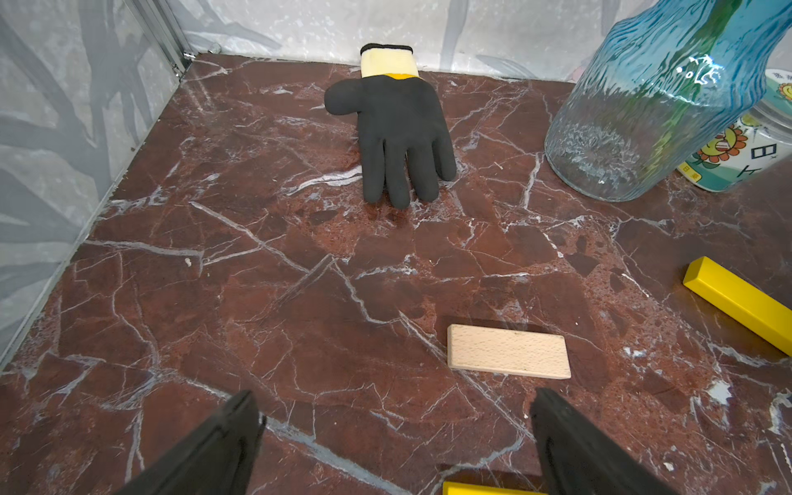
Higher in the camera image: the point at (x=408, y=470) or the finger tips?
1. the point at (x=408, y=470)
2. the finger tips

2

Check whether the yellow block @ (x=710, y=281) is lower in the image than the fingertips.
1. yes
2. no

2

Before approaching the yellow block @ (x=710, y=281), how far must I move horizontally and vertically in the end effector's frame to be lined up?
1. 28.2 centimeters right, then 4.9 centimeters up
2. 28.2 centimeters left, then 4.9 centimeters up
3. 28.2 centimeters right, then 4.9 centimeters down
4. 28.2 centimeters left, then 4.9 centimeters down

3

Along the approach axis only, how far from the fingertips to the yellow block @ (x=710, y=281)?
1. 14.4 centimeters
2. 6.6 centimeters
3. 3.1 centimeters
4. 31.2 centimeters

1

